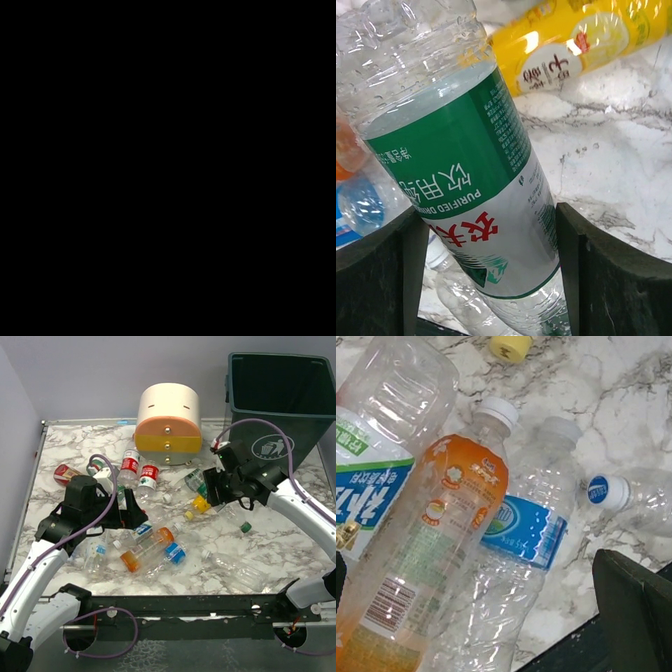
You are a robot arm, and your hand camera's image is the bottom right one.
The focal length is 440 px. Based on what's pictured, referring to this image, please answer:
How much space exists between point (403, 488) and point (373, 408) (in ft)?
0.195

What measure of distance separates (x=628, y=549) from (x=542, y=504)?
172 mm

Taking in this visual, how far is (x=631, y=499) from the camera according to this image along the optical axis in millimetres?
423

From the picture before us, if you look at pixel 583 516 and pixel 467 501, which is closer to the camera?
pixel 467 501

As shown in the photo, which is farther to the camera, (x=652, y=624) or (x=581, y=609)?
(x=581, y=609)

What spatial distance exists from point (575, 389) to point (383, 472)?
0.227 meters

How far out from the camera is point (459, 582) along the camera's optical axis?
0.308 meters

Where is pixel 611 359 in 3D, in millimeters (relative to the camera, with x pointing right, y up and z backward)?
(106, 142, -436)

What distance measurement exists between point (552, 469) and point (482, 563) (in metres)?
0.108

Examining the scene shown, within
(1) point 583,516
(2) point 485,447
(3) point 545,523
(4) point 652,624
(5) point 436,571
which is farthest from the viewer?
(1) point 583,516

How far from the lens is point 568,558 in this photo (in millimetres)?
412

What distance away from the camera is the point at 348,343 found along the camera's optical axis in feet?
0.995

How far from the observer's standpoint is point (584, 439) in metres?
0.420

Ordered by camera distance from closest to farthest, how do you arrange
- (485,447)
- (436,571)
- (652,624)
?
1. (652,624)
2. (436,571)
3. (485,447)

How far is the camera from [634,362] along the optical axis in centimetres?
45.3

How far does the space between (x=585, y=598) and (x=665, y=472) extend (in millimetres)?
167

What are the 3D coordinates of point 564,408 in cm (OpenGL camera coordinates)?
(5.5, 8.8, -40.6)

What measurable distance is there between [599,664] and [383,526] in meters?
0.274

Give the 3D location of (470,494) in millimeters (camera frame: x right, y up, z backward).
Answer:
(-21, 6, -285)

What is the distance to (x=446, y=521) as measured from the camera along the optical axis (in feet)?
0.915

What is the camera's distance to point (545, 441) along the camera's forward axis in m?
0.369

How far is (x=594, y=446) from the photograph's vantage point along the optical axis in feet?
1.399

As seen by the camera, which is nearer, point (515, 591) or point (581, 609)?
point (515, 591)
